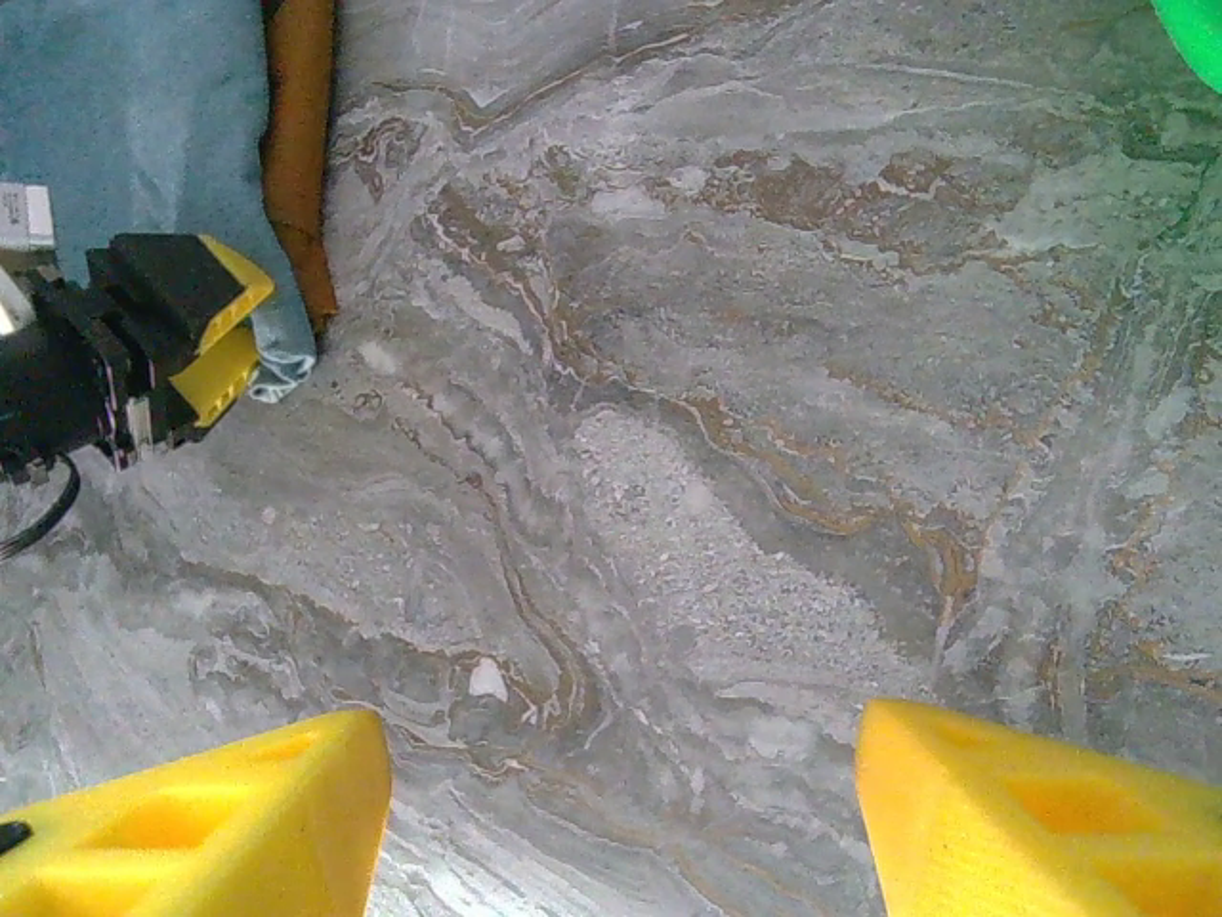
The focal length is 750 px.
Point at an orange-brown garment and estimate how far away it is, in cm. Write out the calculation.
Pixel: (302, 144)
Endpoints: (264, 167), (323, 167)
Size in pixels = 323 - 264 = 59 px
Actual size: about 3.2 cm
Depth = focal length * actual size / size in pixels = 750 * 3.2 / 59 = 40.7 cm
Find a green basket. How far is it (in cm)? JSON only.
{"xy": [1190, 33], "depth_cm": 15.3}
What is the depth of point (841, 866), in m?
0.248
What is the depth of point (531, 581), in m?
0.325
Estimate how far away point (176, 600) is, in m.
0.454
